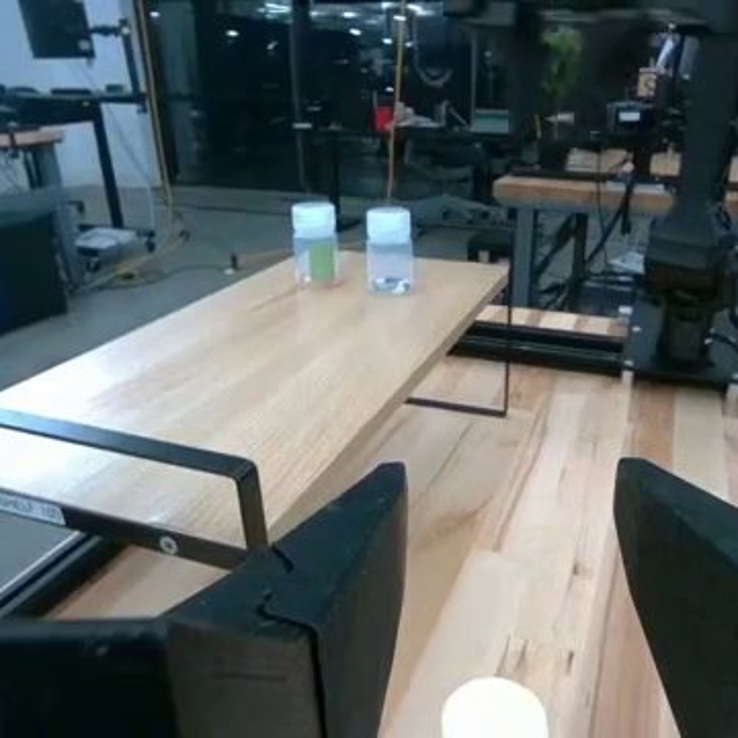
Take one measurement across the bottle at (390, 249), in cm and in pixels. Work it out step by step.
Actual size ≈ 6.4 cm
Opposite edges: (390, 208), (390, 294)
Size in pixels = 294 - 208 = 86 px
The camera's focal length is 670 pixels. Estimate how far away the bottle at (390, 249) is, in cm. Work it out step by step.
Distance from the camera = focal length * actual size / size in pixels = 670 * 6.4 / 86 = 49.9 cm
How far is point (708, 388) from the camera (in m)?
0.70
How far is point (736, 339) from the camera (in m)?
0.76
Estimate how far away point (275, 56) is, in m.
4.29
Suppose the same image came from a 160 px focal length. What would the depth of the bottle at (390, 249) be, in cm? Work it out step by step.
Distance from the camera = focal length * actual size / size in pixels = 160 * 6.4 / 86 = 11.9 cm
